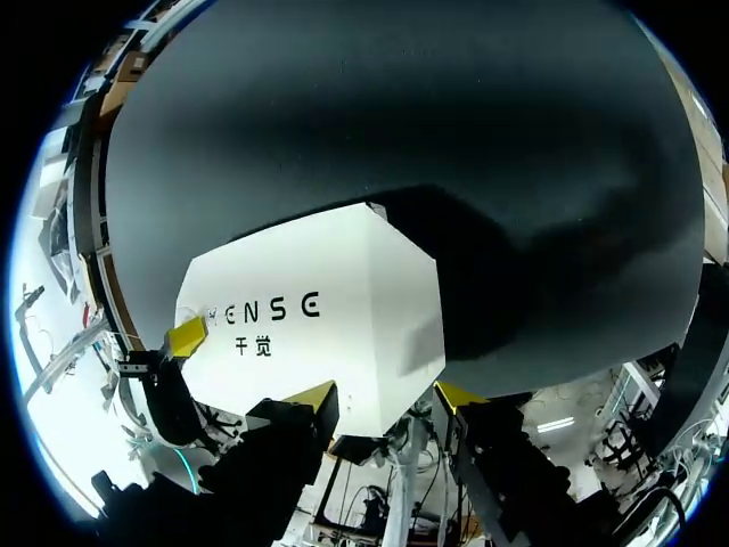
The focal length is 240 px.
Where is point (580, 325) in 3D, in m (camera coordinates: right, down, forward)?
(0.196, 0.033, 0.174)

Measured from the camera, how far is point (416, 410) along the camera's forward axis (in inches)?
42.31

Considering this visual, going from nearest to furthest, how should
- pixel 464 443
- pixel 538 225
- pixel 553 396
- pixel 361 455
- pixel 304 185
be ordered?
1. pixel 464 443
2. pixel 538 225
3. pixel 304 185
4. pixel 361 455
5. pixel 553 396

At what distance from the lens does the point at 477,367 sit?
0.211 m

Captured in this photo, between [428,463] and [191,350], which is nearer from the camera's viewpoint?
[191,350]

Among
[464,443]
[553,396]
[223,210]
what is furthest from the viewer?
[553,396]

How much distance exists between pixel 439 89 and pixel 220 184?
0.226 meters

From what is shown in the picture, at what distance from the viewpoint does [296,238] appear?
154 mm

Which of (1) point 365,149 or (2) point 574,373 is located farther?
(2) point 574,373

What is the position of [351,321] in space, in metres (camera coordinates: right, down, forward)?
(-0.017, 0.017, 0.135)

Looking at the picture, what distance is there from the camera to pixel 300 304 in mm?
146

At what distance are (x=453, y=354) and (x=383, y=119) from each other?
0.211 metres

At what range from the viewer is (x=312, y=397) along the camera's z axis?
0.091 meters

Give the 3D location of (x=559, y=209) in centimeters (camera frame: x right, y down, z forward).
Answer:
(14.4, -6.7, 14.6)

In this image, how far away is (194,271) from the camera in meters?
0.192

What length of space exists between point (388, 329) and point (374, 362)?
21mm

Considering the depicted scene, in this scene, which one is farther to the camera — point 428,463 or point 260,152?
point 428,463

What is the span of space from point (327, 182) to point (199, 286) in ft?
0.518

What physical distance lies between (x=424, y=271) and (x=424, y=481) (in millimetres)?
1494

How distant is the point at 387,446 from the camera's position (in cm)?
102.2

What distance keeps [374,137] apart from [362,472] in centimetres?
243.6

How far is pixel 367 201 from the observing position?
177mm

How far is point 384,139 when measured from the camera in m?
0.156
